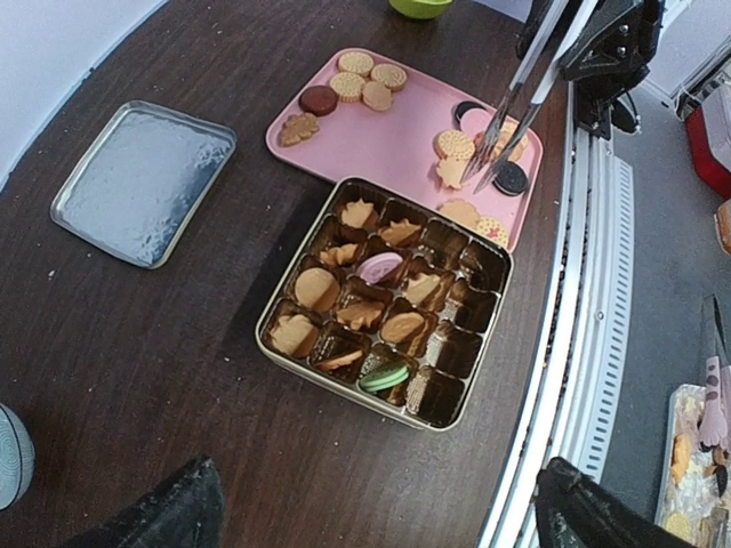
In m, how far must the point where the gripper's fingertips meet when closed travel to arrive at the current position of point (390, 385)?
0.215

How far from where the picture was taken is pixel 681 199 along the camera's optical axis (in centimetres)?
50.7

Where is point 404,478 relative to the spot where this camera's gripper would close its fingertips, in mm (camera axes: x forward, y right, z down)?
(233, 26, 126)

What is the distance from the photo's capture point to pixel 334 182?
0.395 metres

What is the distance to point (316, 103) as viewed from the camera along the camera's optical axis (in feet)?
1.362

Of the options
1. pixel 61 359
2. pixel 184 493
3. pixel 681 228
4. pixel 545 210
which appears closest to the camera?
pixel 184 493

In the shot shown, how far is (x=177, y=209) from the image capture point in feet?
1.206

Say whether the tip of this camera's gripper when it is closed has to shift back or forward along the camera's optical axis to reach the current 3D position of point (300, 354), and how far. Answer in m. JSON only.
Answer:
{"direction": "forward", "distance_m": 0.227}

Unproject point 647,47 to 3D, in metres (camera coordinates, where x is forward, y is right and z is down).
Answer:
(0.202, 0.205, -0.180)

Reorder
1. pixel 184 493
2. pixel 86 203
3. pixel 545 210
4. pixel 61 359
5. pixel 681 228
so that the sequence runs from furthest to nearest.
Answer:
pixel 681 228 > pixel 545 210 > pixel 86 203 > pixel 61 359 > pixel 184 493

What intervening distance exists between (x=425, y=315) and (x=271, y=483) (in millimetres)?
206

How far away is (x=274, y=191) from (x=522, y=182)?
29.1 centimetres

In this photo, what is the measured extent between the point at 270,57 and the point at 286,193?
0.758ft

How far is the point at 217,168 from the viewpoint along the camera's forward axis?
386mm

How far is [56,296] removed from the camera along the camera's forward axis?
31.9 centimetres

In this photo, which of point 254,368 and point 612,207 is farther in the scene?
point 612,207

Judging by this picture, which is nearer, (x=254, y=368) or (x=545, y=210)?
(x=254, y=368)

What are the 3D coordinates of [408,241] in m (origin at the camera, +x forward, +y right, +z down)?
(0.364, 0.031, -0.042)

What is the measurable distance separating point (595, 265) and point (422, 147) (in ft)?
0.854

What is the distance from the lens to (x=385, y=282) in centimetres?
34.2

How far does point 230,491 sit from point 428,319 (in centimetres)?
24.0

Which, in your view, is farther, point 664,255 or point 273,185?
point 664,255

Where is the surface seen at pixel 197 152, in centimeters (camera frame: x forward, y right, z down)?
(39.1, -20.4, -15.3)

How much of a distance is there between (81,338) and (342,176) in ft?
1.081

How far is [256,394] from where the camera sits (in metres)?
0.330

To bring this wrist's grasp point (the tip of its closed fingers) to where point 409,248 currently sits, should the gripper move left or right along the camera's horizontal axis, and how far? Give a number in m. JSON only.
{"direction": "right", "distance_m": 0.031}

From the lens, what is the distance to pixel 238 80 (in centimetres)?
43.5
